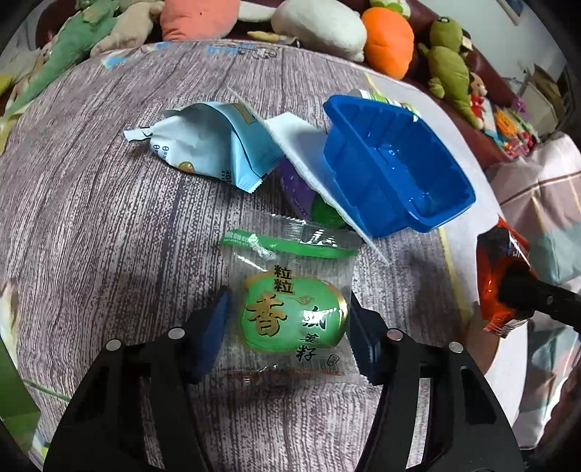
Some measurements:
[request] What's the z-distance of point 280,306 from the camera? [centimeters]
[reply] 9.3 centimeters
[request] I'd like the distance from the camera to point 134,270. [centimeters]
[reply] 11.6 centimeters
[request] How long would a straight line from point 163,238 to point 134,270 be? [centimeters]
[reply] 2.9 centimeters
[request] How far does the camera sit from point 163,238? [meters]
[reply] 0.129 meters
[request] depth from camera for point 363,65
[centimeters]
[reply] 55.7 centimeters
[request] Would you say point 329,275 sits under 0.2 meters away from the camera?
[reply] Yes
